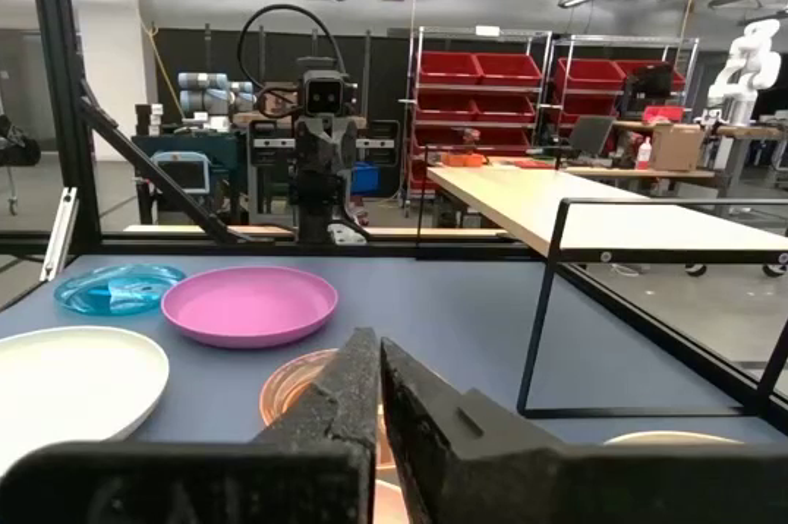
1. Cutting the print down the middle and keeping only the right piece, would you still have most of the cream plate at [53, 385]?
no
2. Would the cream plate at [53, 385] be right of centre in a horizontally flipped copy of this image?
yes
